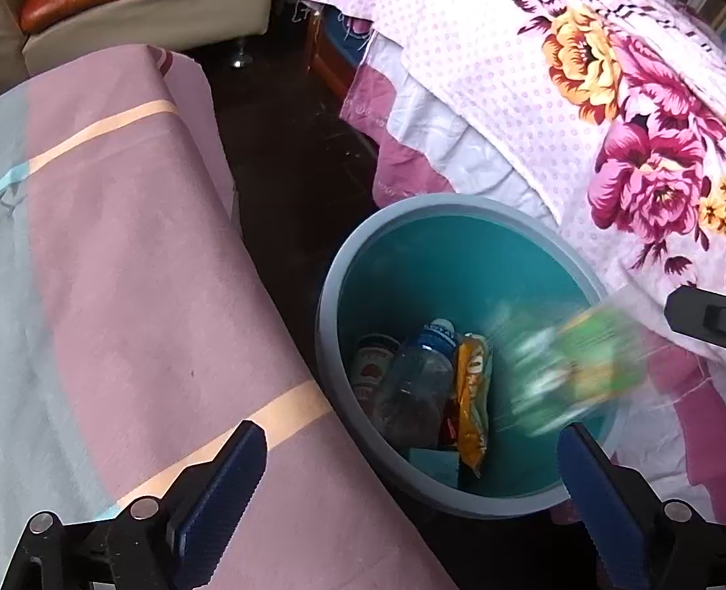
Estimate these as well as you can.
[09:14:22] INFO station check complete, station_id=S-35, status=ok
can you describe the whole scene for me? a round teal container with a grey rim sits on a dark floor between two fabric-covered surfaces, one in mauve and grey with peach stripes and the other with a pink floral print. inside it are a clear bottle, a can and an orange packet, plus a blurry green item that seems to be moving. black gripper parts show at the edges of the picture.
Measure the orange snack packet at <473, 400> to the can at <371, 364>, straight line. Approx. 4.2 inches
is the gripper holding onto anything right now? no, its jaws look empty
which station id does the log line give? the station id is S-35.
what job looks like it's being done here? throwing trash into a bin
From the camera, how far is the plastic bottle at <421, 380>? Approx. 13.1 inches
